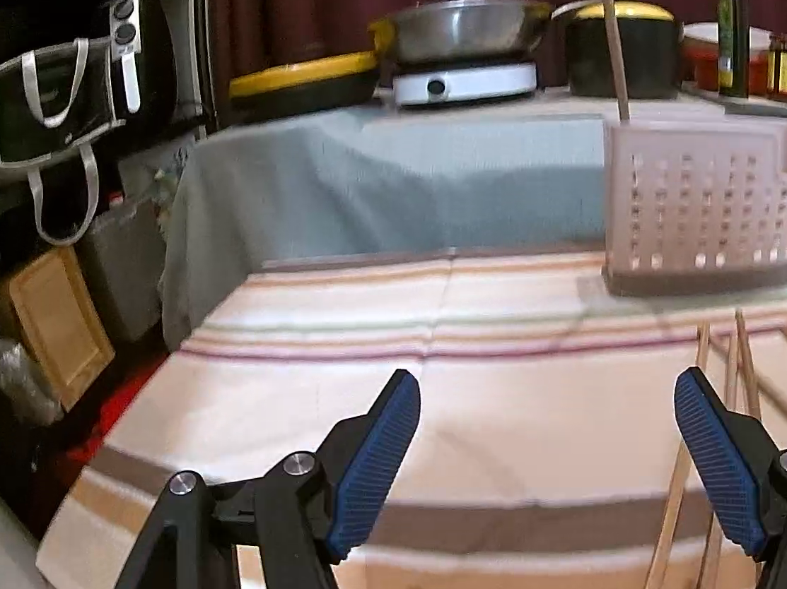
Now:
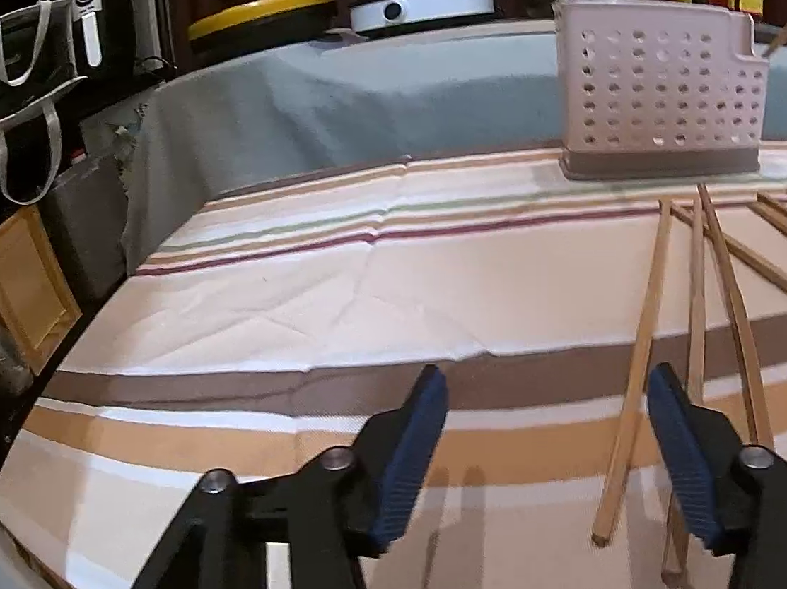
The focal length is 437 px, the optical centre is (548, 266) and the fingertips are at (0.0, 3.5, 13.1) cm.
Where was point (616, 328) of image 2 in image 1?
[652, 477]
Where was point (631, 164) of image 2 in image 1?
[672, 283]
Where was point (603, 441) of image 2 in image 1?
out of view
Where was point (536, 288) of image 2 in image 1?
[581, 432]
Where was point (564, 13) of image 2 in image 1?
[614, 134]
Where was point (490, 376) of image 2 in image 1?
[538, 526]
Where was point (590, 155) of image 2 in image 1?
[633, 276]
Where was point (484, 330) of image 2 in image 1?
[533, 477]
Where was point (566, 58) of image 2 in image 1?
[613, 176]
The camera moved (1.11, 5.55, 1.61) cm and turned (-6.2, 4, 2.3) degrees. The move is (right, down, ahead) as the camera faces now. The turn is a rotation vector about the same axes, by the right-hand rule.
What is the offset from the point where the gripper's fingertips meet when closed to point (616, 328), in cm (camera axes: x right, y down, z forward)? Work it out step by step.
Same point in image 1: (652, 477)
Lens distortion: too large to triangulate
Depth ~ 19.5 cm
Right of the camera = (x - centre x) * depth / focal length = (616 - 548) * 19.5 / 437 = 3.0 cm
Down from the camera = (y - centre y) * depth / focal length = (328 - 266) * 19.5 / 437 = 2.8 cm
Offset = (right, down, depth) - fingertips = (3.0, 2.8, 19.5) - (0.0, 3.5, 13.1) = (3.0, -0.7, 6.4) cm
Is that point where the fingertips would close? no
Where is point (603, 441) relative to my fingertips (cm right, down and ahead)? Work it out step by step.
Same point in image 1: out of view, so can't triangulate
Depth ~ 14.4 cm
Right of the camera ~ 1.9 cm
Down from the camera ~ 6.2 cm
Offset = (right, down, depth) - fingertips = (1.9, 6.2, 14.4) - (0.0, 3.5, 13.1) = (1.9, 2.7, 1.3) cm
Is that point where the fingertips would close? no
